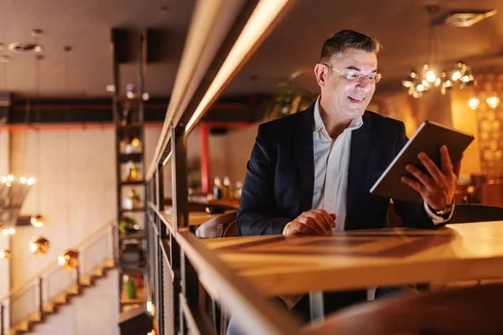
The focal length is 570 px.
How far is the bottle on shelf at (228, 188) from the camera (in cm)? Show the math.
Edges: (226, 176), (228, 198)
Real size ≈ 25.9 cm
Apparent size = √((228 − 226)² + (198 − 176)²) = 22 px
Distance from the camera = focal length × real size / apparent size = 570 × 25.9 / 22 = 671.0 cm
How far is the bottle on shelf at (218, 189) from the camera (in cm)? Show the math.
Edges: (217, 176), (217, 199)
Real size ≈ 25.5 cm
Apparent size = 199 − 176 = 23 px
Distance from the camera = focal length × real size / apparent size = 570 × 25.5 / 23 = 632.0 cm
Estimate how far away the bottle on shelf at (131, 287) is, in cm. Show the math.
Edges: (128, 275), (131, 299)
Real size ≈ 31.7 cm
Apparent size = √((131 − 128)² + (299 − 275)²) = 24 px
Distance from the camera = focal length × real size / apparent size = 570 × 31.7 / 24 = 752.9 cm
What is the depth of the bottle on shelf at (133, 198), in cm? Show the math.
Edges: (132, 187), (132, 210)
Real size ≈ 32.7 cm
Apparent size = 210 − 187 = 23 px
Distance from the camera = focal length × real size / apparent size = 570 × 32.7 / 23 = 810.4 cm
